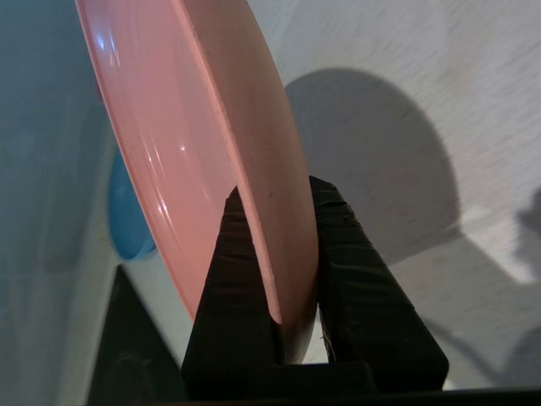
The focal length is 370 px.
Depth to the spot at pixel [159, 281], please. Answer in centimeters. 47.9 centimeters
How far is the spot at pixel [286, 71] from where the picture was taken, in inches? 14.1 inches
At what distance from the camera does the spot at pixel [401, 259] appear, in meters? 0.260 meters
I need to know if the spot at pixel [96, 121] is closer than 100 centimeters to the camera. Yes
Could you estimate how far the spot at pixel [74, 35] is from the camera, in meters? 0.541 meters
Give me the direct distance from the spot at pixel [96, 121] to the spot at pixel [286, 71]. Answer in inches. 15.4 inches
